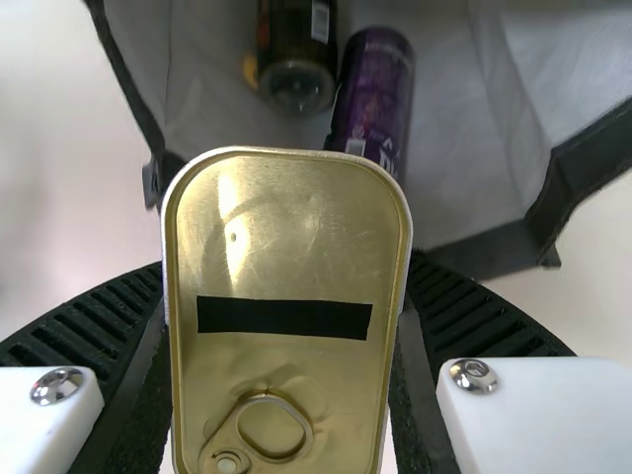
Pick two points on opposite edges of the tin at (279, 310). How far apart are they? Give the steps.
Actual size ≈ 5.5 cm
Edge pixels: (166, 310), (400, 310)
Apparent size = 400 - 166 = 234 px
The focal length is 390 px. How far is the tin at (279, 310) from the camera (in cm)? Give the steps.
Depth = focal length * actual size / apparent size = 390 * 5.5 / 234 = 9.2 cm
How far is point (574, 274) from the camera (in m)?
0.294
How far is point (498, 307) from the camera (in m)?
0.087
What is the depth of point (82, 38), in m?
0.346
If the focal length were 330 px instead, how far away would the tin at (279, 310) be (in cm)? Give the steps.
Depth = focal length * actual size / apparent size = 330 * 5.5 / 234 = 7.8 cm
